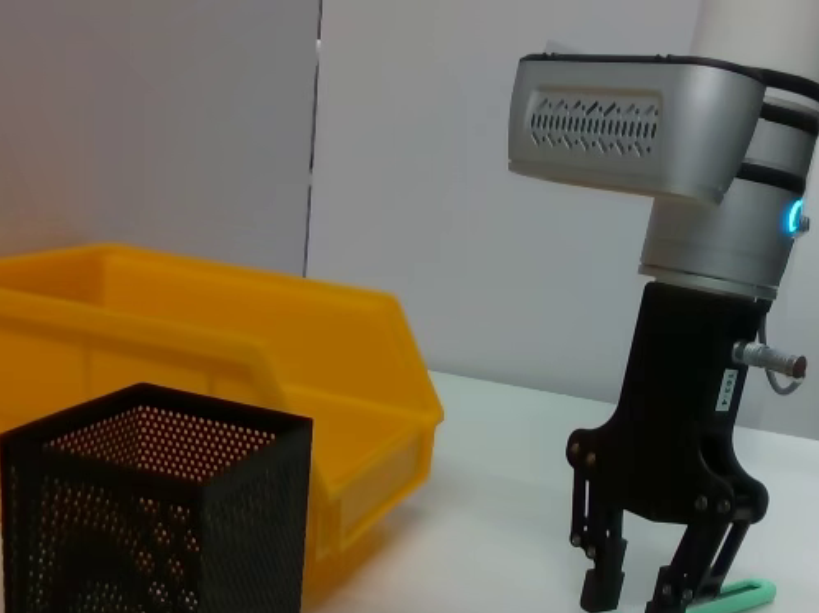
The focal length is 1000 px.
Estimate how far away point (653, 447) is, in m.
0.383
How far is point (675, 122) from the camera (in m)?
0.315
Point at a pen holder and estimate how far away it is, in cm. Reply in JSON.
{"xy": [155, 502], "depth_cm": 29.5}
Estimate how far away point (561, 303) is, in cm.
82.7
